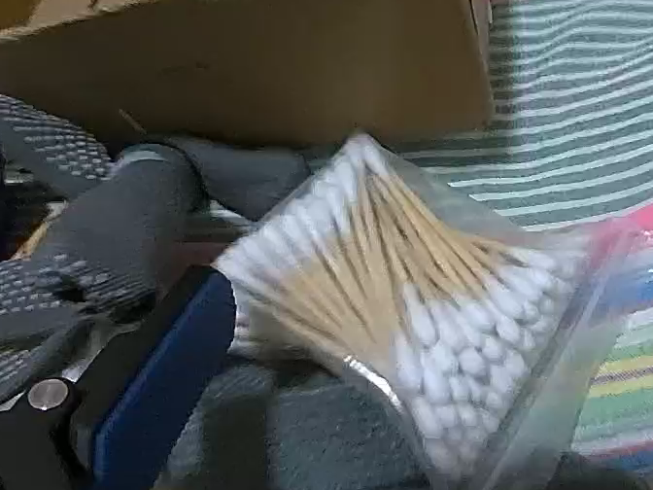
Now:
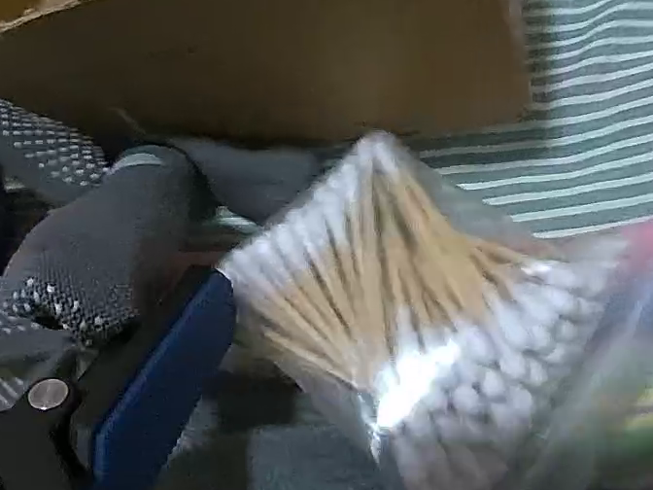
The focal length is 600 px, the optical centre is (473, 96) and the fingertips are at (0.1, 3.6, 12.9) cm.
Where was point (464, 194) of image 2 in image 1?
[451, 191]
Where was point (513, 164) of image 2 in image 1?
[479, 168]
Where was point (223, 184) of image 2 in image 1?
[221, 181]
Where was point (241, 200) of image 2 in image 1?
[238, 196]
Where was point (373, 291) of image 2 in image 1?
[378, 272]
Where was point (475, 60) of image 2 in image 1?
[447, 77]
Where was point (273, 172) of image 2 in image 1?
[267, 171]
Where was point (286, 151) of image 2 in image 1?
[278, 152]
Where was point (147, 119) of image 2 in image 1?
[147, 119]
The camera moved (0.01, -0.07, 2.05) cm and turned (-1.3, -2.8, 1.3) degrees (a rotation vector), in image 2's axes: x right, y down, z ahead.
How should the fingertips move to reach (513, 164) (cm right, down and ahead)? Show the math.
Same point in image 1: (479, 168)
Lens distortion: small
Corrected for the turn = (479, 168) rotated by (1.3, 2.8, -1.3) degrees = (510, 154)
Shift in y = 154 − 164 = -10 px
Pixels from centre = 154 − 96 = 58 px
Depth = (focal length × move down − pixels from centre × move ahead) ÷ shift = (600 × (-0.07) − 58 × 2.05) ÷ (-10) = (-42 − 118.9) ÷ (-10) = -160.9 ÷ (-10) = 16.1 cm
Right of the camera = (x − centre x) × depth ÷ focal length = (513 − 473) × 16.1 ÷ 600 = 1.1 cm
Down from the camera = (y − centre y) × depth ÷ focal length = (164 − 96) × 16.1 ÷ 600 = 1.8 cm
From the fingertips = (right, down, depth) − fingertips = (1.1, 1.8, 16.1) − (0.1, 3.6, 12.9) = (1.0, -1.8, 3.2) cm
Between the fingers? no
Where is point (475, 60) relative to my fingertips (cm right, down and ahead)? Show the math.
Same point in image 1: (447, 77)
Lens distortion: small
Corrected for the turn = (447, 77) rotated by (1.3, 2.8, -1.3) degrees = (476, 64)
Shift in y = 64 − 60 = 4 px, too small to triangulate
Depth ≈ 13.6 cm
Right of the camera = (x − centre x) × depth ÷ focal length = (475 − 473) × 13.6 ÷ 600 = 0.0 cm
Down from the camera = (y − centre y) × depth ÷ focal length = (60 − 96) × 13.6 ÷ 600 = -0.8 cm
From the fingertips = (right, down, depth) − fingertips = (0.0, -0.8, 13.6) − (0.1, 3.6, 12.9) = (-0.1, -4.4, 0.7) cm
Between the fingers? no
